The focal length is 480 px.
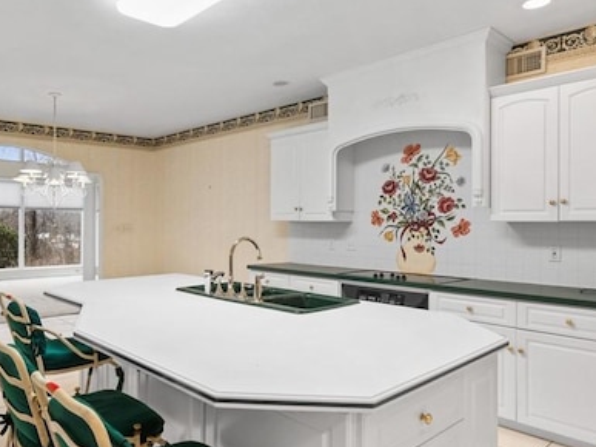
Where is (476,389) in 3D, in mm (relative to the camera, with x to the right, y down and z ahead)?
(617, 586, 1820)

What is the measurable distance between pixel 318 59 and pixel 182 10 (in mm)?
1436

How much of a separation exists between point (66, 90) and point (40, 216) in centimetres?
746

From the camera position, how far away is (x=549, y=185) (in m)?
3.29

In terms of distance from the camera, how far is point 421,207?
4229 mm

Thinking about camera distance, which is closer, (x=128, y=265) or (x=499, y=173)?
(x=499, y=173)

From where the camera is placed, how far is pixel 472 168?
3.83 meters

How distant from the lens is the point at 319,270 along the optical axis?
439 cm

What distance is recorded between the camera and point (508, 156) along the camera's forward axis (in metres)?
3.45

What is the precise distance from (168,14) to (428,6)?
1.57 metres

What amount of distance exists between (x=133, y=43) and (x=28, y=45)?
785mm

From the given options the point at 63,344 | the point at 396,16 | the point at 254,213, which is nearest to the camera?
the point at 63,344

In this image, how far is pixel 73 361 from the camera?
2.43m

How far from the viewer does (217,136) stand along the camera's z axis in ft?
20.4

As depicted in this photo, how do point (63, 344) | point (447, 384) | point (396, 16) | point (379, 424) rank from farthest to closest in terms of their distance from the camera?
point (396, 16), point (63, 344), point (447, 384), point (379, 424)

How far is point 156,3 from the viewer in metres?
2.63

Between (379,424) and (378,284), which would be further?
(378,284)

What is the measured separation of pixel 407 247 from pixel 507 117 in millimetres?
1330

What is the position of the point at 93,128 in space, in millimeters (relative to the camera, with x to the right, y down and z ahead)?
(-2855, -1322, 6250)

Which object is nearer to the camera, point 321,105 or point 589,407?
point 589,407

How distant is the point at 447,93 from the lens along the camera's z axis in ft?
12.0

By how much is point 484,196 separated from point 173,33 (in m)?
2.45

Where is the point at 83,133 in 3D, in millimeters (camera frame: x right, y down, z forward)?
(-3033, -1279, 6336)
